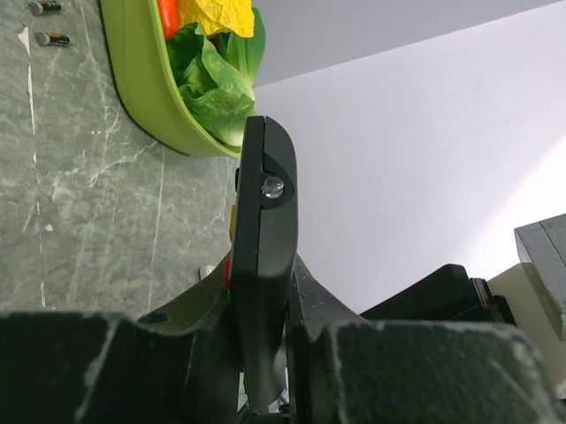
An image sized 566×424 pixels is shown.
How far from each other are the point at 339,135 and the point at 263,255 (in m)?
0.85

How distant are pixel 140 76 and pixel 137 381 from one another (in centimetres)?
41.3

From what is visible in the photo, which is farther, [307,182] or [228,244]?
[307,182]

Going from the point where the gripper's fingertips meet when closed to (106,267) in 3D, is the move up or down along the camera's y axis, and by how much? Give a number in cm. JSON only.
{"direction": "down", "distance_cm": 3.2}

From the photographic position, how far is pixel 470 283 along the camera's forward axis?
183mm

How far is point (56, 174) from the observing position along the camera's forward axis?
0.936 ft

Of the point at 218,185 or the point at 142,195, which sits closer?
the point at 142,195

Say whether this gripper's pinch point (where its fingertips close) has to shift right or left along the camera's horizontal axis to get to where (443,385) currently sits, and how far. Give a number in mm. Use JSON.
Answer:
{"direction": "right", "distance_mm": 20}

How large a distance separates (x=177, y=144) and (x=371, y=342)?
48.4cm

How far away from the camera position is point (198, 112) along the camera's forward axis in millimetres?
401

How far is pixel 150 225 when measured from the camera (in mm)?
410

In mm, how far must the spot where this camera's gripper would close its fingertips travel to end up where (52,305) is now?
201

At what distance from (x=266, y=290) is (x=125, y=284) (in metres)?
0.31

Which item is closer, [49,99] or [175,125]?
[49,99]

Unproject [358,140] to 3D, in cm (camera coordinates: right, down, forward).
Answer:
(19.3, -18.7, 87.0)

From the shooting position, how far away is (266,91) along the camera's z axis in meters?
0.95

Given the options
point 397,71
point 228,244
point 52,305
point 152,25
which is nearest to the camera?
point 52,305

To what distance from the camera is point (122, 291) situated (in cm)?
33.3

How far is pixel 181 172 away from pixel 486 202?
2.234 feet

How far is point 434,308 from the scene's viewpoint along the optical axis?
188 millimetres

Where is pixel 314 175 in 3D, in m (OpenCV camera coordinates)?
(0.082, -0.098, 0.876)

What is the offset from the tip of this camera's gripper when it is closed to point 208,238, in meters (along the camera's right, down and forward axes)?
(-0.117, 0.022, 0.428)

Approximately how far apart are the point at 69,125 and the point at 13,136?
0.06 m

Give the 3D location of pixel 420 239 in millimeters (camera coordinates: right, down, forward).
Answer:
(323, 60, 803)

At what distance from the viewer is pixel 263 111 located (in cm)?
93.6

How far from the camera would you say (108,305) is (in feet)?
1.02

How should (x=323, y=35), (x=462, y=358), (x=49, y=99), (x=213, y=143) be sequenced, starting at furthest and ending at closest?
1. (x=323, y=35)
2. (x=213, y=143)
3. (x=49, y=99)
4. (x=462, y=358)
